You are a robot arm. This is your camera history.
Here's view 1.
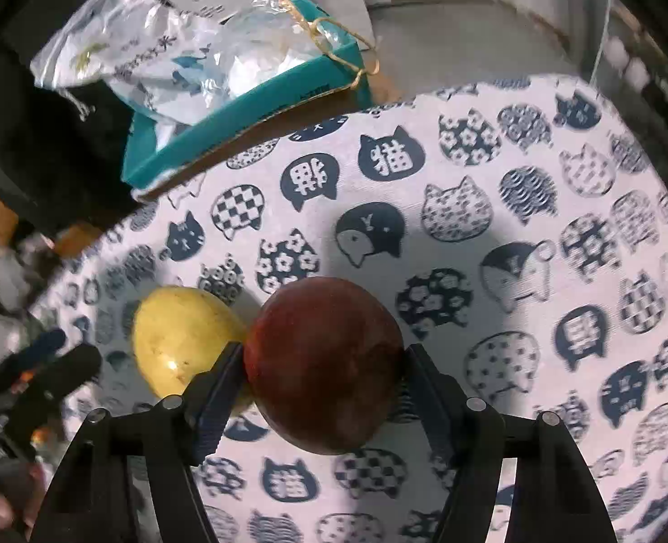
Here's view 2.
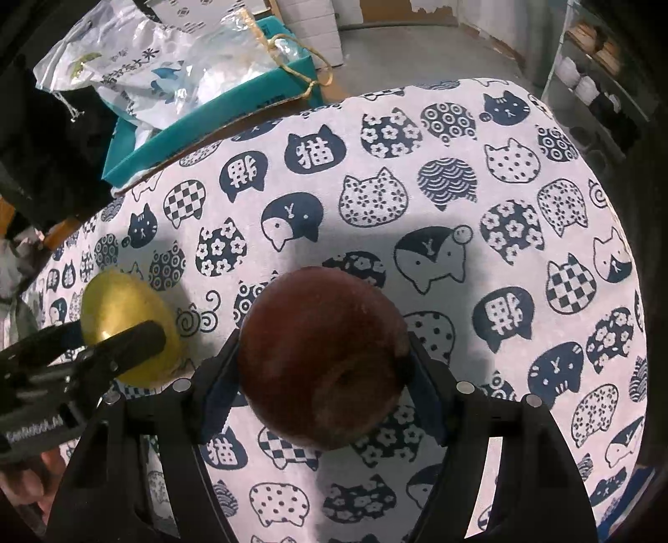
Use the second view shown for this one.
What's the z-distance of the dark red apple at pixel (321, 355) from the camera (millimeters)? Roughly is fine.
74 mm.

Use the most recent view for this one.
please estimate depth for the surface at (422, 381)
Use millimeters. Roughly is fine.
80 mm.

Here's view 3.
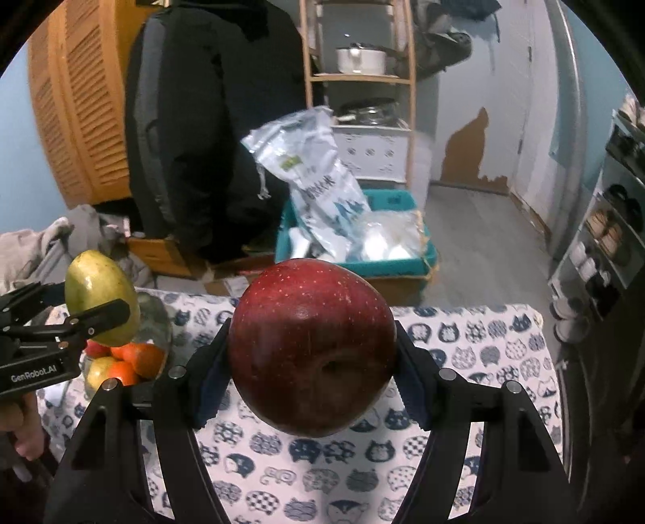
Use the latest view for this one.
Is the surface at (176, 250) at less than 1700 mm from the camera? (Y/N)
Y.

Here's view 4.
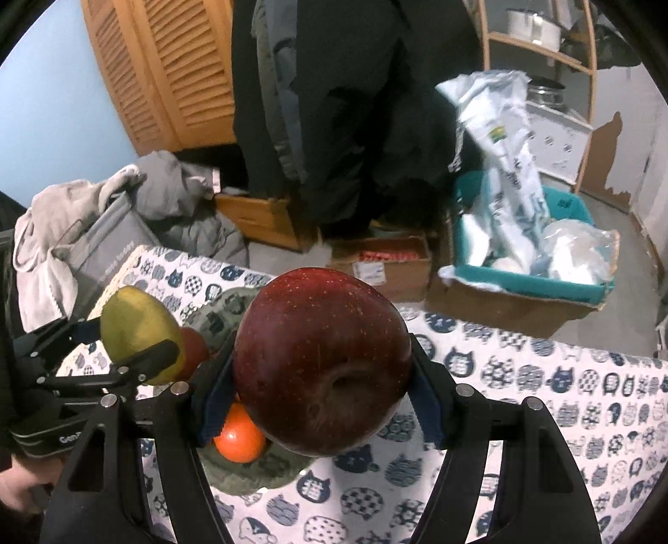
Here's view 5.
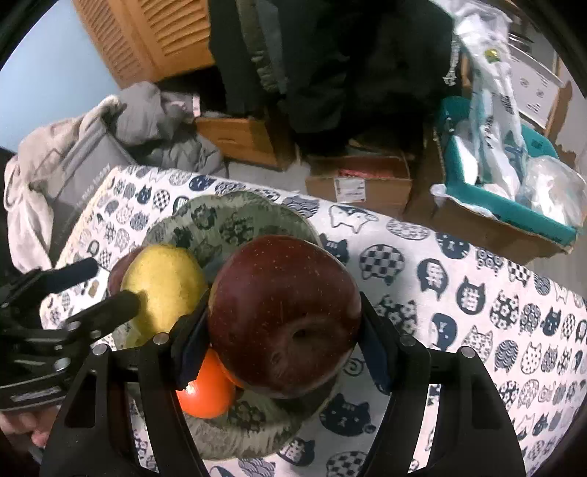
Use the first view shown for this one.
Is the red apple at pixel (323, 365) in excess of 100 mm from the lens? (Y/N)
N.

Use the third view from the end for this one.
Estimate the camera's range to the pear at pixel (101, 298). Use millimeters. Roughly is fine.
124 mm.

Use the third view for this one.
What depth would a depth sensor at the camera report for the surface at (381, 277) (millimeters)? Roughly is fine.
519 mm.

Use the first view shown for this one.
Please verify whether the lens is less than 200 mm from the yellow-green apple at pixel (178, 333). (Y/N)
Y.

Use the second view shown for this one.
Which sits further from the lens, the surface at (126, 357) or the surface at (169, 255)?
The surface at (169, 255).

